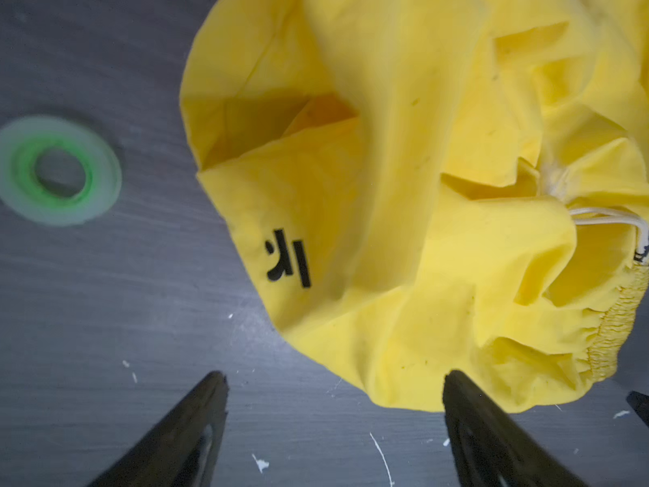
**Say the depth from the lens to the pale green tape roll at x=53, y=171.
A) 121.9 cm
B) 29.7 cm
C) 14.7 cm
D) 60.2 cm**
C) 14.7 cm

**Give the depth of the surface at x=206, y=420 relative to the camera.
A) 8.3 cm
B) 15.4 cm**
A) 8.3 cm

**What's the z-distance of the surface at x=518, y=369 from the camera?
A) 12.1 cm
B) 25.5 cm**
B) 25.5 cm

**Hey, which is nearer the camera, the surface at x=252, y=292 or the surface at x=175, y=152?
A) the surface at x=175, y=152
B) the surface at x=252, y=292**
A) the surface at x=175, y=152

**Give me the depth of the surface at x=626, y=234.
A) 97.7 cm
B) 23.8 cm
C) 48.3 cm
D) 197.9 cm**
B) 23.8 cm

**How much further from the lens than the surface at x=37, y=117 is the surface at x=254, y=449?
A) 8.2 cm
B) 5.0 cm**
A) 8.2 cm

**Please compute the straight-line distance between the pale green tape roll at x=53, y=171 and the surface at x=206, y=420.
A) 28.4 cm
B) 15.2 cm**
B) 15.2 cm

